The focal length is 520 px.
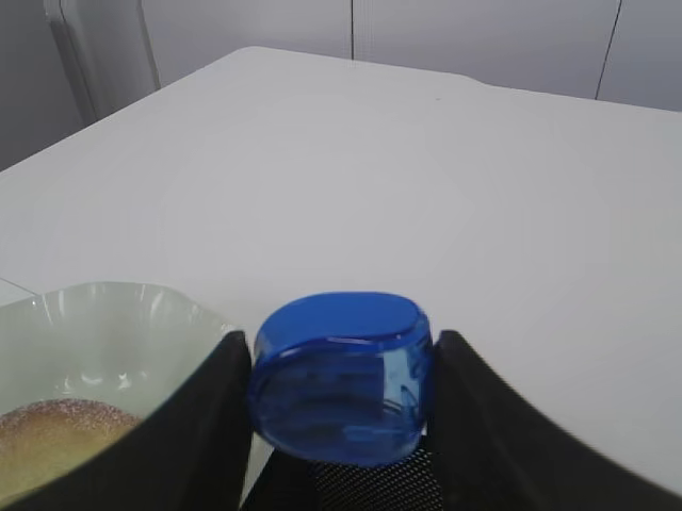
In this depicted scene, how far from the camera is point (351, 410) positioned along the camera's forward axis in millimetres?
108

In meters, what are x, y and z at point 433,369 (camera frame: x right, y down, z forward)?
(0.018, 0.026, 0.102)

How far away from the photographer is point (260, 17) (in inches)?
38.18

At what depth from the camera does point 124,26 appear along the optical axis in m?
1.151

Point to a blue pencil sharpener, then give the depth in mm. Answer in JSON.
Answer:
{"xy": [341, 383], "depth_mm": 105}

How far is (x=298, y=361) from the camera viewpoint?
102mm

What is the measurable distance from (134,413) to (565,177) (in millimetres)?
467

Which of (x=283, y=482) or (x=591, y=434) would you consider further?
(x=591, y=434)

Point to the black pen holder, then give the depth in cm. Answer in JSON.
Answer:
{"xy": [368, 485], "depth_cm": 23.7}

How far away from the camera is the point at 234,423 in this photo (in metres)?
0.089

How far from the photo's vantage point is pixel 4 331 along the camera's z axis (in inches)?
13.28

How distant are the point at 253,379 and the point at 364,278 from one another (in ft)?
1.117

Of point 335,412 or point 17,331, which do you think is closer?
point 335,412

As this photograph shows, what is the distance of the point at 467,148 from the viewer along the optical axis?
624mm

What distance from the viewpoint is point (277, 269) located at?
0.455m

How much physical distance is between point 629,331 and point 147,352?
0.339m

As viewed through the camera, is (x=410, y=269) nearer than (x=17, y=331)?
No

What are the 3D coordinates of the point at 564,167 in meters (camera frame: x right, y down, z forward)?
(0.243, -0.074, 0.577)

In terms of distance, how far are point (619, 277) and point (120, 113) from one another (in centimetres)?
66.8
